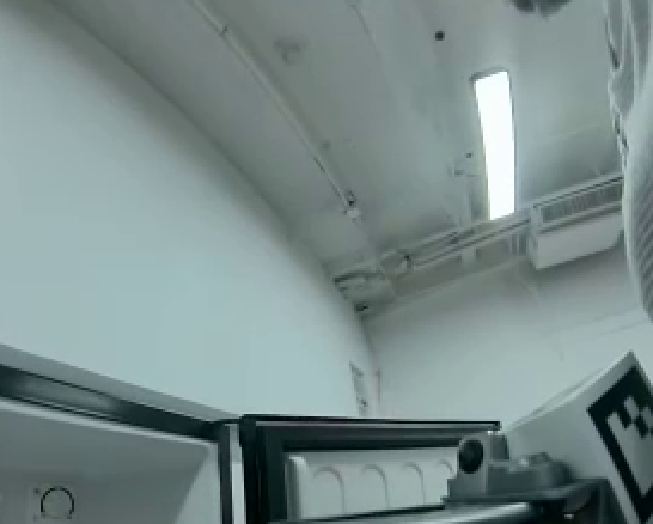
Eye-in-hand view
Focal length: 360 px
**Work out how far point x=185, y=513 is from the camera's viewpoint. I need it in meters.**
0.27 m

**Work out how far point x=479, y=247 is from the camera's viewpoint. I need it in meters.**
3.91 m

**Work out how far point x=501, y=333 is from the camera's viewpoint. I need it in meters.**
3.65 m

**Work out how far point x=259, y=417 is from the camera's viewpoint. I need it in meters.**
0.32 m

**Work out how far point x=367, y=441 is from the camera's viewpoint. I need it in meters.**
0.37 m

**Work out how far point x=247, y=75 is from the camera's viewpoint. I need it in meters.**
2.01 m

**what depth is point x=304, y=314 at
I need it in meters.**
2.54 m

